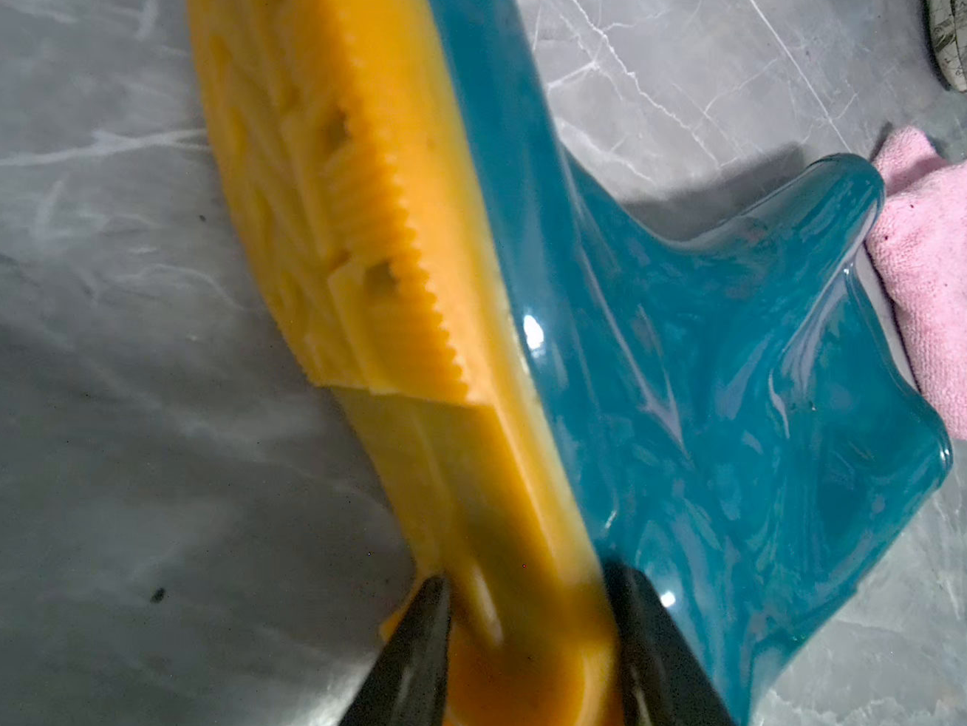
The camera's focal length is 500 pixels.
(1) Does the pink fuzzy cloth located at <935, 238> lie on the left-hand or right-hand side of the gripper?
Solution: right
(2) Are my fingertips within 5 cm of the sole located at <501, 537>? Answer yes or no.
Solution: yes
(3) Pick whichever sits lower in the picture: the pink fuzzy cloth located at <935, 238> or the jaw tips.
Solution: the jaw tips
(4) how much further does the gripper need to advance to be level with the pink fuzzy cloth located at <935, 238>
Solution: around 234 mm
